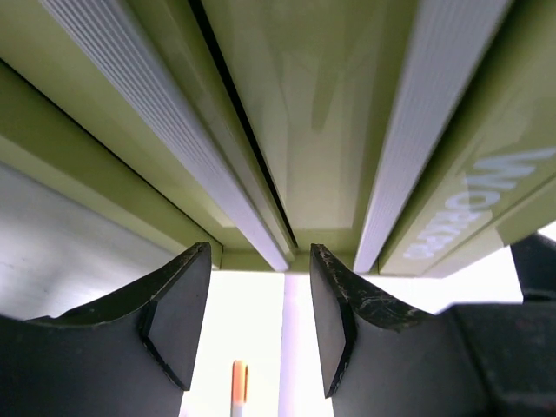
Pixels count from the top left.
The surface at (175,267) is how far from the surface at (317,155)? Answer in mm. 66
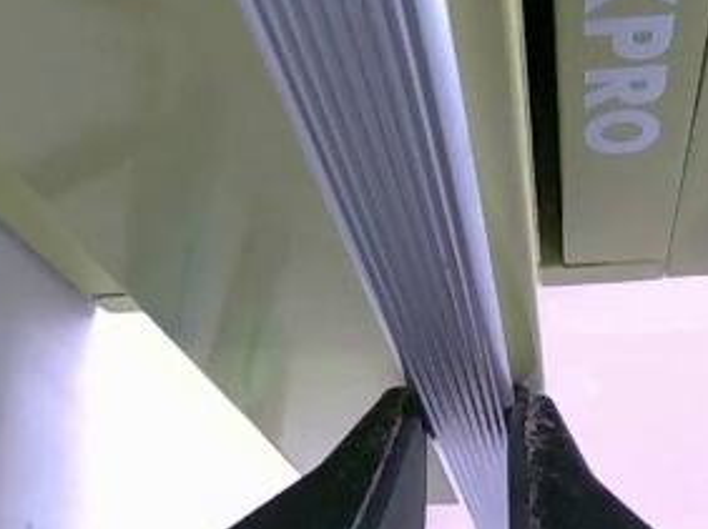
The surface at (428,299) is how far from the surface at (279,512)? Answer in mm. 29
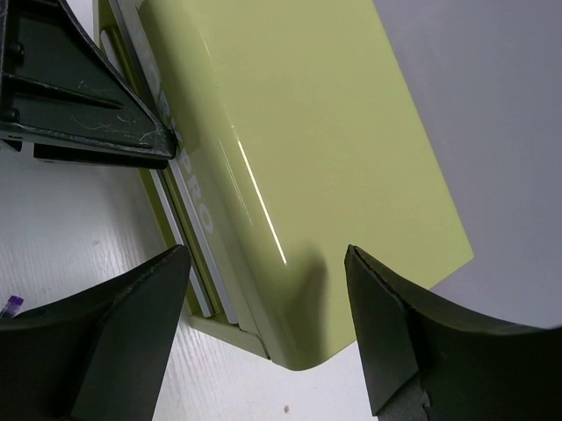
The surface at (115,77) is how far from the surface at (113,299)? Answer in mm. 133
